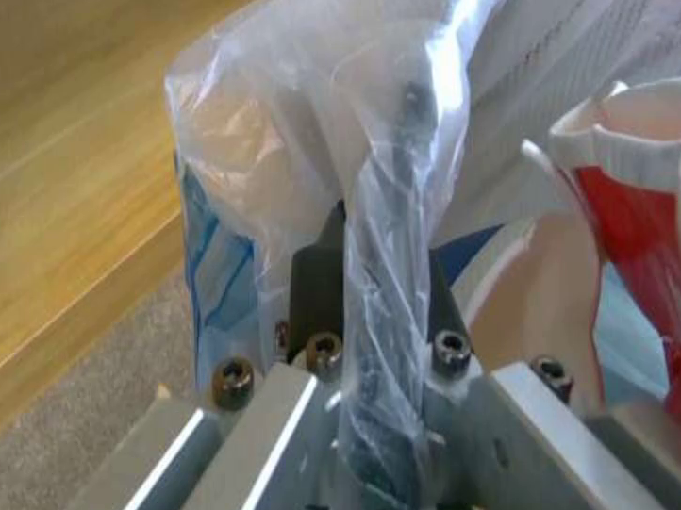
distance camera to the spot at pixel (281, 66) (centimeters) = 13
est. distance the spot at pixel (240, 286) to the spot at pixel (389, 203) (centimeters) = 6
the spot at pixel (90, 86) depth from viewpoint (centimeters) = 43
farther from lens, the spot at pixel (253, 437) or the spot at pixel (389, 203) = spot at pixel (389, 203)
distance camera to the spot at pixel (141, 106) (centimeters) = 44
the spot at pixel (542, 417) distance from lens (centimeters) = 8
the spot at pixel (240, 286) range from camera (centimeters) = 15
